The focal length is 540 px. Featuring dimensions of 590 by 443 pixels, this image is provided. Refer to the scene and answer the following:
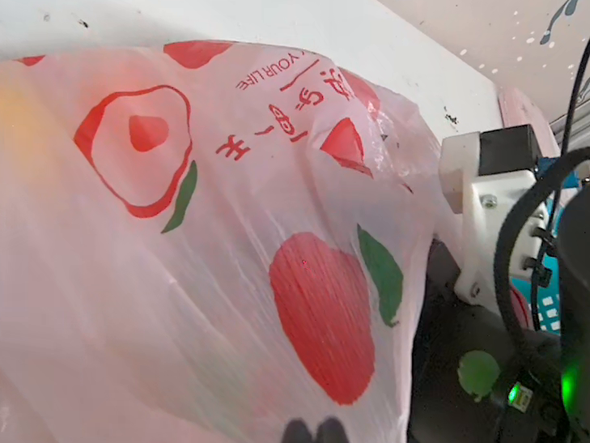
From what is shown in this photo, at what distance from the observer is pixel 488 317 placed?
216 mm

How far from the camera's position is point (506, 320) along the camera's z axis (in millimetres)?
200

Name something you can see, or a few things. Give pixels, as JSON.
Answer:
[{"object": "plastic bag", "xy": [83, 300]}, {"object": "orange fruit", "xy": [16, 105]}]

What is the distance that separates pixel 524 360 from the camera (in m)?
0.196

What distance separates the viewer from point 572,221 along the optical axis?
141 mm

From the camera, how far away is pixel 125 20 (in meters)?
0.377

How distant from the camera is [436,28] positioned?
29.60 inches

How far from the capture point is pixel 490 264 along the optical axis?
0.747ft

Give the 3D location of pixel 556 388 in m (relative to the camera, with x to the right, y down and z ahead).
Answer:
(0.086, 0.049, 0.186)

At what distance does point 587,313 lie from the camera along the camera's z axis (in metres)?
0.127

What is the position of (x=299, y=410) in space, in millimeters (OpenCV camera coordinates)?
(2, 51, 173)
